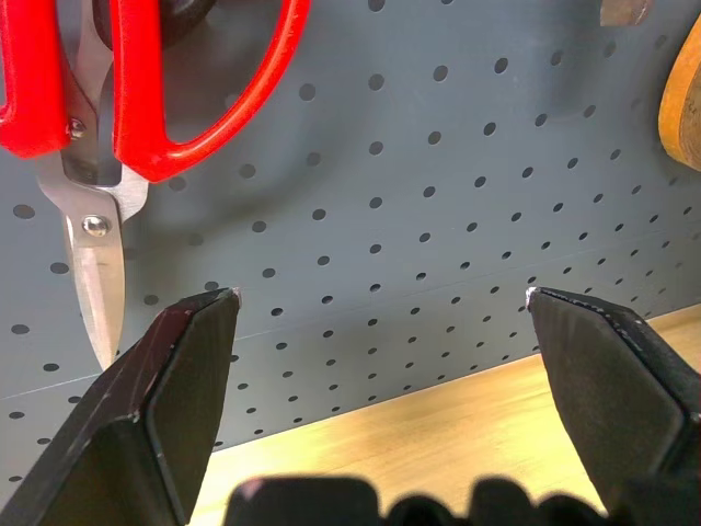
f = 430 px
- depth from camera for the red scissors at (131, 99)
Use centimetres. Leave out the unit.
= 9.8
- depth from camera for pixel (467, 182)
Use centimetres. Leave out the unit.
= 19.0
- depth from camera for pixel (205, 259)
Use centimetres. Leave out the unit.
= 17.6
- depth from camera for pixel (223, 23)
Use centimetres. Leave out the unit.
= 12.4
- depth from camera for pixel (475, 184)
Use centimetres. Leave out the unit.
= 19.2
